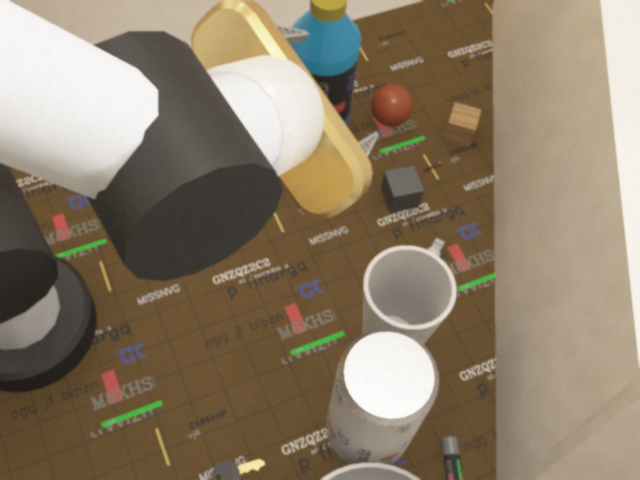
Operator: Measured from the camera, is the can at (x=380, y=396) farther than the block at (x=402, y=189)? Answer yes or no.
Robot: no
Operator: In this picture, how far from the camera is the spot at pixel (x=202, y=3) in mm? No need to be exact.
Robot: 2128
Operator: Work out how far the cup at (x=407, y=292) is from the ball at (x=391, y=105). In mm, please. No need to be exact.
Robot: 197
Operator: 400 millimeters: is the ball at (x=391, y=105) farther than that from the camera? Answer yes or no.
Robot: yes
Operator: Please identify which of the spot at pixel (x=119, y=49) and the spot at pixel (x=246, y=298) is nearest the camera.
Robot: spot at pixel (x=119, y=49)
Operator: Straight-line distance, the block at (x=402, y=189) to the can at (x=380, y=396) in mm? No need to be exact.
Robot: 243
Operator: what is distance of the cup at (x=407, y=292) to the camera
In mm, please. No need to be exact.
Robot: 622
